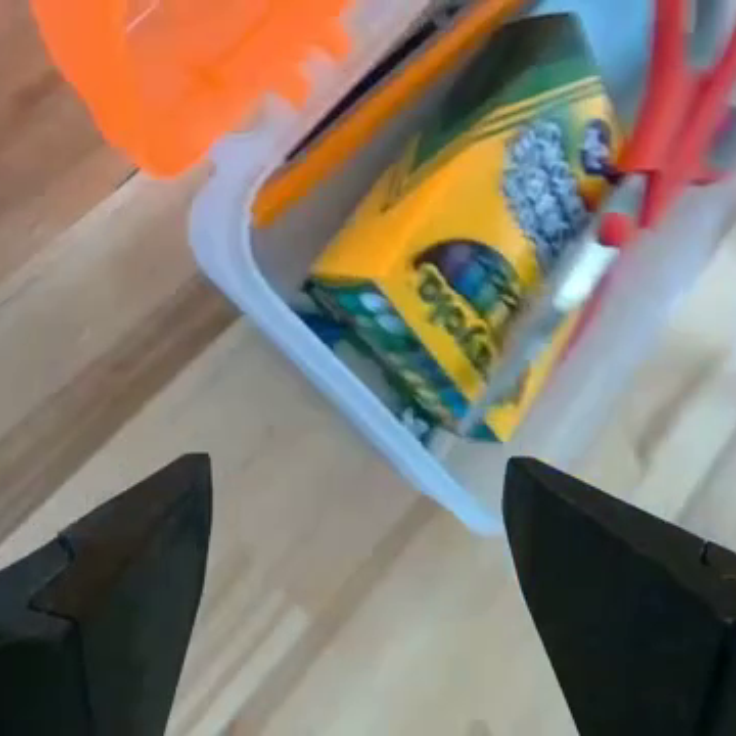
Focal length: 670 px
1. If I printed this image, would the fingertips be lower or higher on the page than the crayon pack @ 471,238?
The fingertips are lower in the image.
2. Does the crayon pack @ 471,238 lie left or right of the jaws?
My answer: right.
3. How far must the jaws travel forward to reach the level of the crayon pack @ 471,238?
That'd be 8.0 centimetres.
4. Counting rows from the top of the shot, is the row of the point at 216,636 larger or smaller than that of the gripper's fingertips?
The row number is larger for the point at 216,636.
